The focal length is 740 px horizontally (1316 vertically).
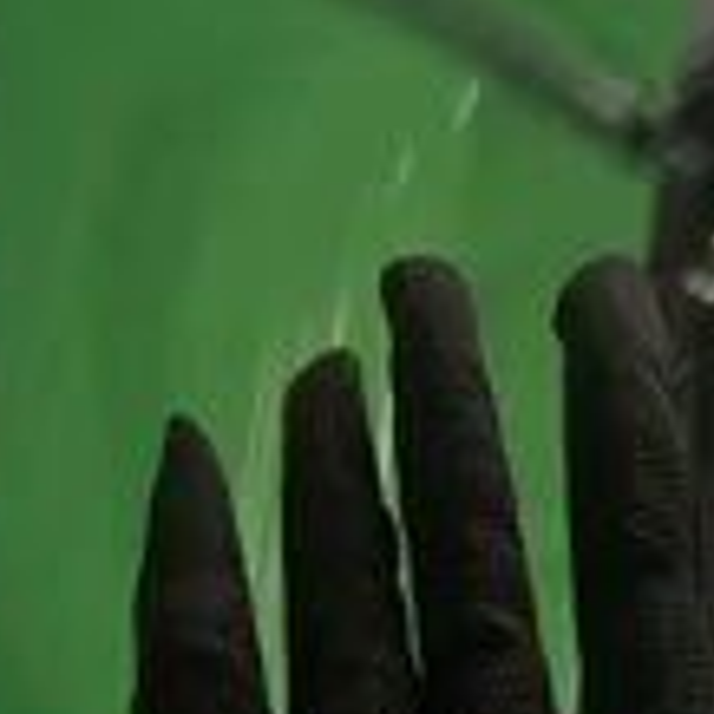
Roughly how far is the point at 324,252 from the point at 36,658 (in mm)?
598

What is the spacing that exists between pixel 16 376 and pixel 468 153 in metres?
0.799

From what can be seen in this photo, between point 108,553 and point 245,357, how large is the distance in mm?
284

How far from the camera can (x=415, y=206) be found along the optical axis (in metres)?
1.377

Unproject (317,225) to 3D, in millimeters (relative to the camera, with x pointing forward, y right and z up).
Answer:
(1328, -64, 125)

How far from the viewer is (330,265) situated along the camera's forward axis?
133.1 centimetres

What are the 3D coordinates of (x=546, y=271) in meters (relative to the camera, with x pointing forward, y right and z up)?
(1.431, 0.372, 0.092)

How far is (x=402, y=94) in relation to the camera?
1383mm

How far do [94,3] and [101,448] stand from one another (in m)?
0.400

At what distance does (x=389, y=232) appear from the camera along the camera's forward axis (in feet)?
4.468

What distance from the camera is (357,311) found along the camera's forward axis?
1340mm

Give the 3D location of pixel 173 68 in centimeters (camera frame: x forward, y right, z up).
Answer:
(128.4, -29.6, 26.2)

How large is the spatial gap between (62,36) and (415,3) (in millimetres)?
598

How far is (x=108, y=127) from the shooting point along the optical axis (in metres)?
1.254

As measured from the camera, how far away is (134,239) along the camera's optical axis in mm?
1254

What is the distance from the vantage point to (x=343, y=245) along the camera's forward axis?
1339 mm

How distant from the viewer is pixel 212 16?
1306 mm

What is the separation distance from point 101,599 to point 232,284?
35.7 centimetres
